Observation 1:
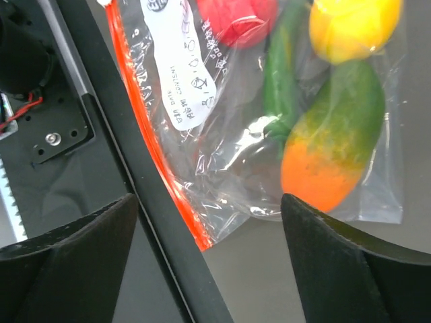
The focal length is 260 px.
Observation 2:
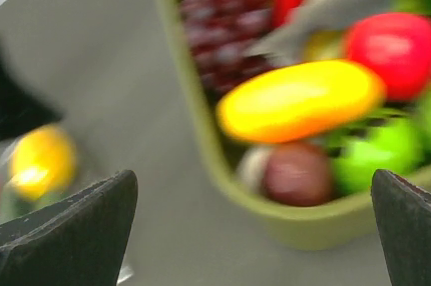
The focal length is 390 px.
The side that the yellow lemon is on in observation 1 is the right.
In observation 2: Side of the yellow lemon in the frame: left.
